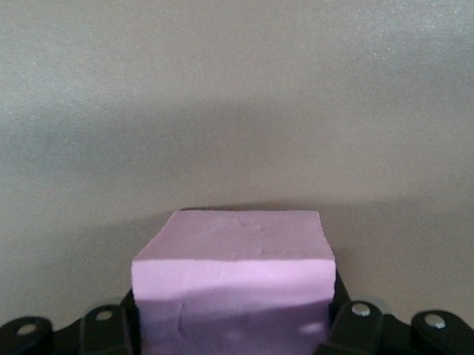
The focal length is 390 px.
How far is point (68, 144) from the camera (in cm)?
17.4
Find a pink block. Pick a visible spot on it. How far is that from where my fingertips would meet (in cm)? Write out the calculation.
Where the fingertips would meet: at (243, 269), depth ~ 16.4 cm
Pink block: at (233, 286), depth ~ 11.2 cm
Forward = object depth - fingertip depth = 11.2 - 16.4 = -5.2 cm
Right of the fingertips ~ 0.1 cm
Down from the fingertips ~ -1.4 cm
Distance = sqrt(forward**2 + right**2 + down**2) = sqrt((-5.2)**2 + 0.1**2 + (-1.4)**2) = 5.4 cm
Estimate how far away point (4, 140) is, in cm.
17.5
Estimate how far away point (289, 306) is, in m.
0.11
